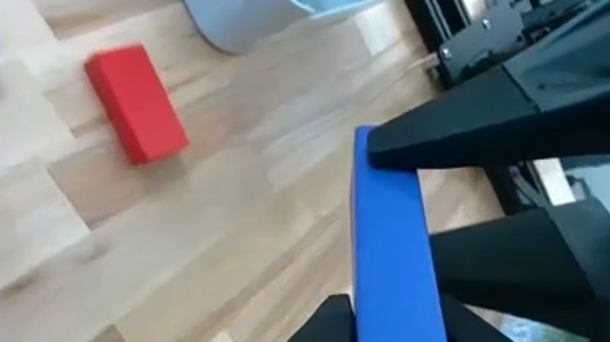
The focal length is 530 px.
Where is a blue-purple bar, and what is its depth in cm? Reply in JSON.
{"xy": [400, 259], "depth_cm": 9.7}
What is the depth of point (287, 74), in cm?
38.6
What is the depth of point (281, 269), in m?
0.35
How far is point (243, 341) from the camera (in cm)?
32.3
